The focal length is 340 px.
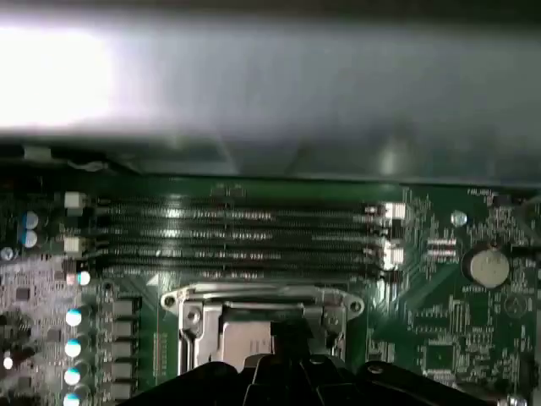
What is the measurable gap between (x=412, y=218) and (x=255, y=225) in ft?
0.266

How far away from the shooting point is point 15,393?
16.7 centimetres

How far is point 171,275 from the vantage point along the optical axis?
0.557ft

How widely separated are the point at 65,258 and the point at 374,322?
0.508 feet

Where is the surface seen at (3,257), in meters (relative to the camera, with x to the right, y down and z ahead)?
(-0.136, 0.025, 0.168)

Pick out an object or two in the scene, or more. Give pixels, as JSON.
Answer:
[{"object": "thin silvery cpu cover", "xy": [263, 298]}]

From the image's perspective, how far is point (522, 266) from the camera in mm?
173

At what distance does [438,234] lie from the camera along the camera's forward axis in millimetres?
172

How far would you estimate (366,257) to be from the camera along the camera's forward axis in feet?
0.558

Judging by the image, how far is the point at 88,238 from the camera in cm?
16.2

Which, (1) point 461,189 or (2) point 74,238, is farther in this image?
(1) point 461,189

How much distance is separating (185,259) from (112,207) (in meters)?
0.046

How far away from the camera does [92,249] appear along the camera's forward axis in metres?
0.163

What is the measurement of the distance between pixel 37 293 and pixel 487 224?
23.4 centimetres

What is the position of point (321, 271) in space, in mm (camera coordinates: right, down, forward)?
(26, 32, 171)

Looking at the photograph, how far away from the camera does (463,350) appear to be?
6.80 inches
